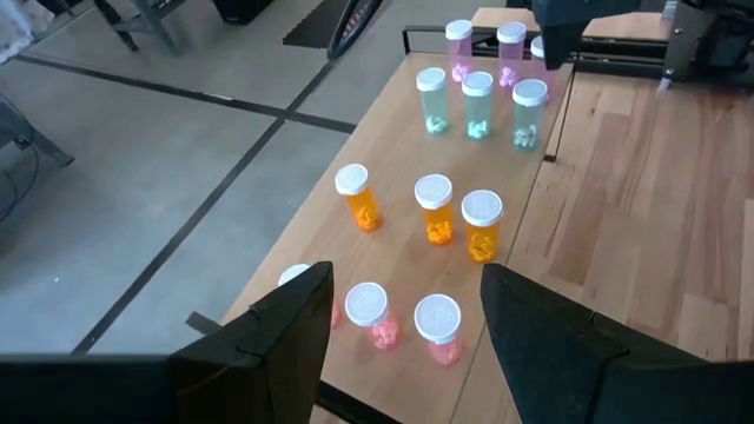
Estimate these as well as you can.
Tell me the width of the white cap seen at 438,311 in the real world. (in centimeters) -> 2.7 cm
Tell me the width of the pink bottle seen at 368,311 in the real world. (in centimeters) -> 2.1 cm
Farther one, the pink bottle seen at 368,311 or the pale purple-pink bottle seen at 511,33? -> the pale purple-pink bottle
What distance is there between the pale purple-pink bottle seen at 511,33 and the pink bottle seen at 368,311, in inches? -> 12.0 in
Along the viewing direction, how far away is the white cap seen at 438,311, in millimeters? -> 219 mm
